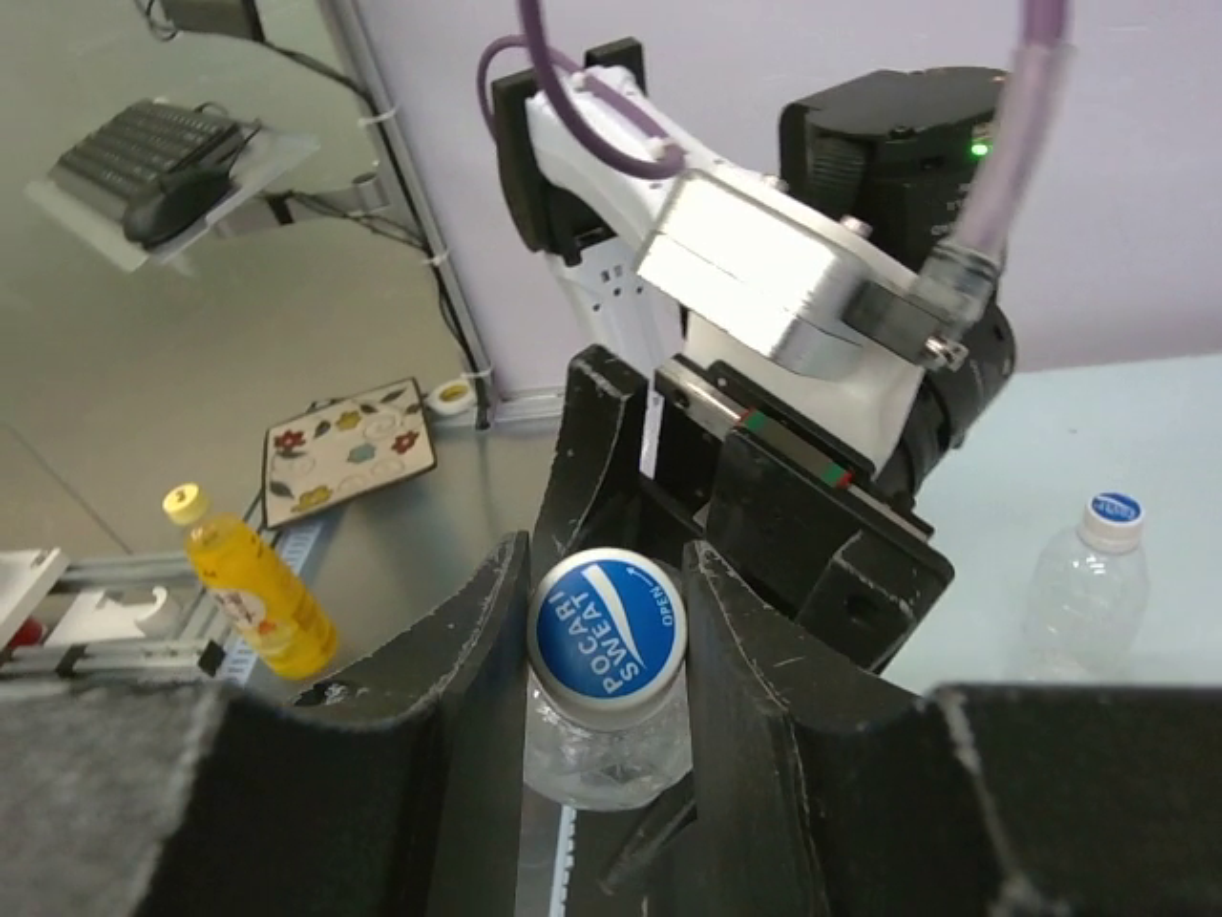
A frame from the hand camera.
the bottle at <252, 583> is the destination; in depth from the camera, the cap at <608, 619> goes farther
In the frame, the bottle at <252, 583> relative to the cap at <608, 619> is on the left.
